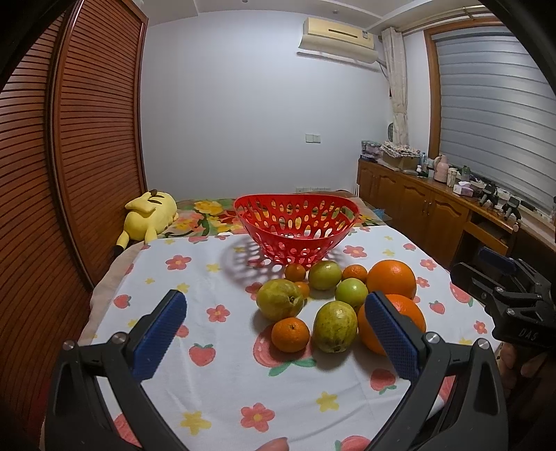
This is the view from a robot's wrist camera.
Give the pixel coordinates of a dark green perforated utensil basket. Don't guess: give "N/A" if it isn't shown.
N/A
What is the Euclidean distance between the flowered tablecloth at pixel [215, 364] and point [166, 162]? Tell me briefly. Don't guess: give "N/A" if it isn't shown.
It comes to 88.8 inches.
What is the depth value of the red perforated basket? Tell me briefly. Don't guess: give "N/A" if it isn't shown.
That's 20.6 inches.
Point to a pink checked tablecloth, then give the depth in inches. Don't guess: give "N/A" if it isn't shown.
N/A
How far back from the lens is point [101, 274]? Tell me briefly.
I'd say 25.8 inches.
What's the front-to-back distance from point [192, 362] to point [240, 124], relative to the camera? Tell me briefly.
Roughly 69.0 inches.
